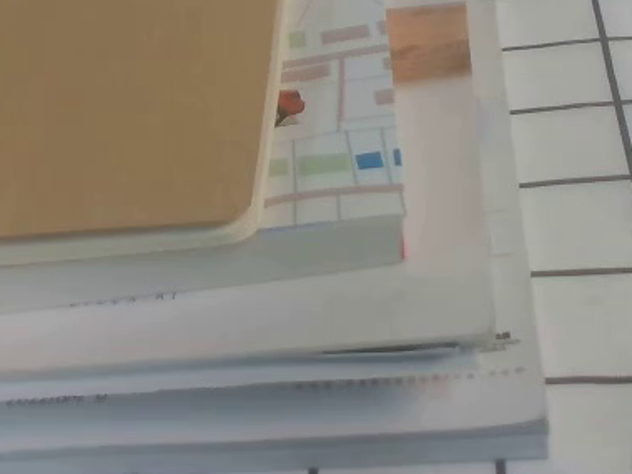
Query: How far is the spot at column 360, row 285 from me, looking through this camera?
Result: roughly 27.1 cm
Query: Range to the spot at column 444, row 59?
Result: roughly 34.9 cm
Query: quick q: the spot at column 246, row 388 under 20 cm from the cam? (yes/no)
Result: no
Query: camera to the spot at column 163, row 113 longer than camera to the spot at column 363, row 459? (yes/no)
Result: yes
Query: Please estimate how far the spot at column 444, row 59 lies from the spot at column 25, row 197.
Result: roughly 14.9 cm
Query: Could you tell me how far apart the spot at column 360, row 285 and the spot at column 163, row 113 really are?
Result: roughly 9.2 cm
